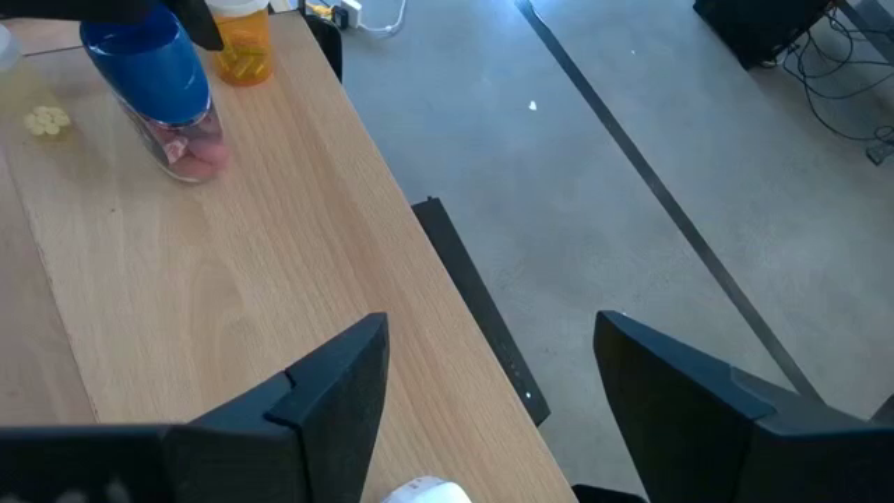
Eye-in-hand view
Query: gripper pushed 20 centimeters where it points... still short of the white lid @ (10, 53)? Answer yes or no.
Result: no
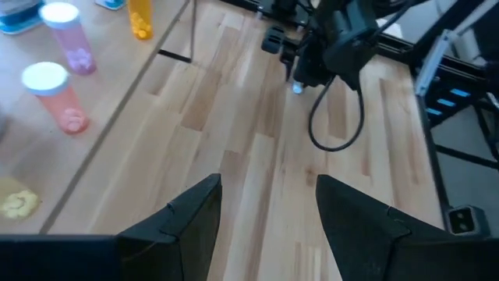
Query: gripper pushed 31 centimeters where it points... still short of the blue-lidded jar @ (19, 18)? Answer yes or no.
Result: no
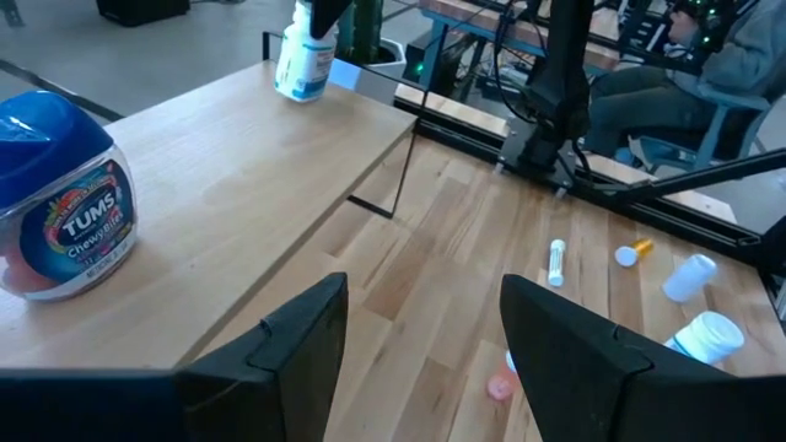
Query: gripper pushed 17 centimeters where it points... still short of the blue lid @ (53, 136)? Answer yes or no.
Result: no
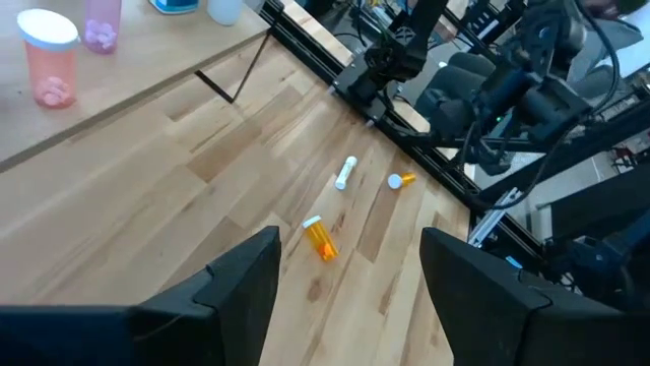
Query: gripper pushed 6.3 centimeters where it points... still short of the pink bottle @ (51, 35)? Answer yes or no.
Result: yes
